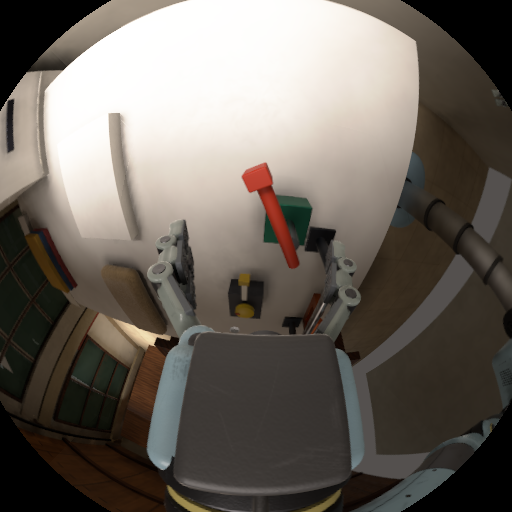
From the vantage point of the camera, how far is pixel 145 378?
244.8 cm

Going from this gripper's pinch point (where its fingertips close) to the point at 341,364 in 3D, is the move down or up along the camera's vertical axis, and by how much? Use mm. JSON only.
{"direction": "down", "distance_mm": 45}

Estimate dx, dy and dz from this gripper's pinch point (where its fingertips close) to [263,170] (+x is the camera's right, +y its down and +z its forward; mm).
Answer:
(4, -70, 6)

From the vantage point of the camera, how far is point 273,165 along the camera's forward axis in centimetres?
33.0

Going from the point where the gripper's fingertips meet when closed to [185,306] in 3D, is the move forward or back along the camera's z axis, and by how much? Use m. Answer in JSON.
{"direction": "back", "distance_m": 0.077}

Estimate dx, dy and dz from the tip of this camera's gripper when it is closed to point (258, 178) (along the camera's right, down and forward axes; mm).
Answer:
(-1, -64, 11)

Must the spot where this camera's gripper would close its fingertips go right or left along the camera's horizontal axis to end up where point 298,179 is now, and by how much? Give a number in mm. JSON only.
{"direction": "right", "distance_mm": 87}

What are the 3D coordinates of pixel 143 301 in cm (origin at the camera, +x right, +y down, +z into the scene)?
(-43.2, 17.5, 57.0)

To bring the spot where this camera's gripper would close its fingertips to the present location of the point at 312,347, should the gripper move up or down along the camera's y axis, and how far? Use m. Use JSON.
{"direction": "down", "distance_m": 0.028}

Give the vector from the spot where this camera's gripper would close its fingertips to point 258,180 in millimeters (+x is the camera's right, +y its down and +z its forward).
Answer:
(-1, -62, 12)

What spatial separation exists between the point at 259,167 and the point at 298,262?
14.1 cm

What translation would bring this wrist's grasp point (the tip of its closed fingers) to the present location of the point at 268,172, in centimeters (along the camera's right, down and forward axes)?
(0.9, -6.9, 0.8)

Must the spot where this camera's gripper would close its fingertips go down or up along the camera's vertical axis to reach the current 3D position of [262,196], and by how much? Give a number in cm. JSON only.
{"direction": "up", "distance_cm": 5.6}

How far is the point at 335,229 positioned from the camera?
40.9 centimetres

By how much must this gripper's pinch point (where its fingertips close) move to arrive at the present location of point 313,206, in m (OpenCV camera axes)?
(0.128, -0.103, 0.233)

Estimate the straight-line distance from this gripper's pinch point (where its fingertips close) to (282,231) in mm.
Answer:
75

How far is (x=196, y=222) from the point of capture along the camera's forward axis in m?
0.42

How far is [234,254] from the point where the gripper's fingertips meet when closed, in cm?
33.6
